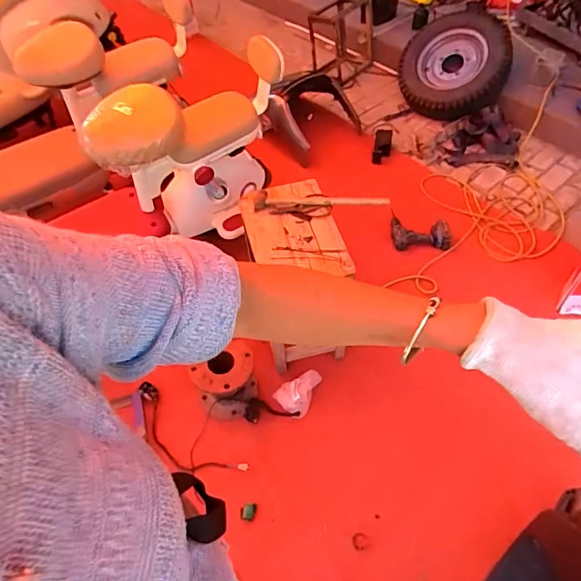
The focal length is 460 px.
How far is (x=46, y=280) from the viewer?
0.239m

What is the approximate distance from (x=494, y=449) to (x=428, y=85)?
6.328 feet

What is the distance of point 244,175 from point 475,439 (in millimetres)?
1200

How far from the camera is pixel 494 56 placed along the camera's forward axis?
7.388 feet

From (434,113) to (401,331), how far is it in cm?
237.8

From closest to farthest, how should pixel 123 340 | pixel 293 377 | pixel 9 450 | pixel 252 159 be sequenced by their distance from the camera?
pixel 9 450, pixel 123 340, pixel 293 377, pixel 252 159

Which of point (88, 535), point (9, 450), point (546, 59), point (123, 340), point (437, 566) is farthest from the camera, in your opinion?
point (546, 59)

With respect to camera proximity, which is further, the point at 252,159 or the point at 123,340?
the point at 252,159

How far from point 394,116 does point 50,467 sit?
264.5 cm

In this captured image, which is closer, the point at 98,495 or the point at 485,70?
the point at 98,495

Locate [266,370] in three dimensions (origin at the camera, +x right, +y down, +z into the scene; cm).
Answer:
(-8.2, 27.6, 158.9)

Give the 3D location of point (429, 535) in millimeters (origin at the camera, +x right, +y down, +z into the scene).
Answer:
(366, 648, 1213)

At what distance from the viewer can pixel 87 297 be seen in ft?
0.839

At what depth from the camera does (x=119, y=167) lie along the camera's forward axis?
1.350m

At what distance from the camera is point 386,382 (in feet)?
4.783

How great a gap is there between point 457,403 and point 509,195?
1160 millimetres

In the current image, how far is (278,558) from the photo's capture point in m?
1.232

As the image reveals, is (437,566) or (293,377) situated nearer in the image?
(437,566)

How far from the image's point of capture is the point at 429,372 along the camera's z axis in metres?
1.428

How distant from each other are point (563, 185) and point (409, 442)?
1499mm

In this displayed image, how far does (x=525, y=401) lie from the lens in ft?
0.955

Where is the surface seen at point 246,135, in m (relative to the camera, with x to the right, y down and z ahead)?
(-0.153, -0.534, 1.578)

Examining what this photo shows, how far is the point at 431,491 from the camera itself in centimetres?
127.2
